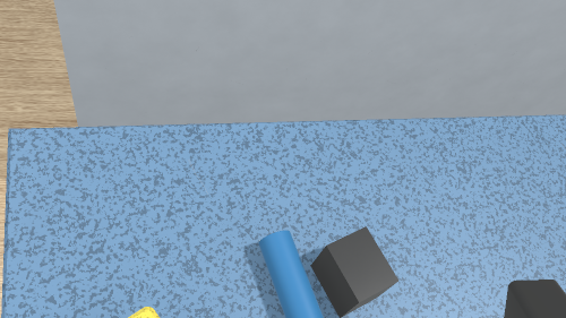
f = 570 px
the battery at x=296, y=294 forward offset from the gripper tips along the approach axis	6.6 inches.
